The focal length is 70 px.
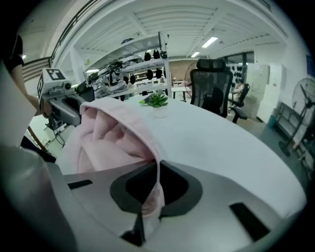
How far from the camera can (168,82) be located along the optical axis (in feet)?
3.470

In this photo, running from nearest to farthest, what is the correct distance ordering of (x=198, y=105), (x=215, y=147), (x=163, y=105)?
(x=215, y=147) < (x=163, y=105) < (x=198, y=105)

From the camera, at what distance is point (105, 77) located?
44.13 inches

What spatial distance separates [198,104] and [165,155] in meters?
0.952

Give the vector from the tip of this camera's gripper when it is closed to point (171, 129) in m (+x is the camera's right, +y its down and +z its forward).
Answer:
(0.046, -0.040, 0.102)

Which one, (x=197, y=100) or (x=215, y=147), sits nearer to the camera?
(x=215, y=147)

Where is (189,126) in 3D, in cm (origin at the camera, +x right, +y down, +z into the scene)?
(9.3, 0.3, 20.9)

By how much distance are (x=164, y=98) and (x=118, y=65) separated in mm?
1477

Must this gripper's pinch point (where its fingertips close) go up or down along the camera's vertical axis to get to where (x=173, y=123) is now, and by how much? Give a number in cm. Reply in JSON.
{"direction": "up", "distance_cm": 6.0}

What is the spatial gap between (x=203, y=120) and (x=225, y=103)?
77.3 centimetres

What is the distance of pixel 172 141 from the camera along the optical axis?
0.558ft

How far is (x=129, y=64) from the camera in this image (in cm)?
97.2

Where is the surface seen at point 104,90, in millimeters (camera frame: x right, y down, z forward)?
(-1246, -807, 1406)

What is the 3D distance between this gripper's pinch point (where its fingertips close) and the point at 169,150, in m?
0.055

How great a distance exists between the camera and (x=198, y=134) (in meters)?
0.175

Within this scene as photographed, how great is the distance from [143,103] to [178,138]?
1.022 ft

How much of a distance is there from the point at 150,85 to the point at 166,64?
0.580 metres

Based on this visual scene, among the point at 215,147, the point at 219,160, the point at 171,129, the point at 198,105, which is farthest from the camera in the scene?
the point at 198,105

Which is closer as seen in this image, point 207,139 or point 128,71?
point 207,139

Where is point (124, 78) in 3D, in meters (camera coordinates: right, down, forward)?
(-0.872, -1.212, 1.646)

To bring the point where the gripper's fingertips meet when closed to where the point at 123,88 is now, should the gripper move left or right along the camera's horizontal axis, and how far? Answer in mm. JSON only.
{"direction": "left", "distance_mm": 771}

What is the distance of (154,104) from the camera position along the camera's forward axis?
237 millimetres

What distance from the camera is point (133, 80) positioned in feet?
5.333

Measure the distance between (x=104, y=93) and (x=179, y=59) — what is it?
523.7cm

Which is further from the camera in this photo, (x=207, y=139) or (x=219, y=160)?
(x=207, y=139)

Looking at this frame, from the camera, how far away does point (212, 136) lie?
0.531 feet

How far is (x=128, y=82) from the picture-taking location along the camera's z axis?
5.600 feet
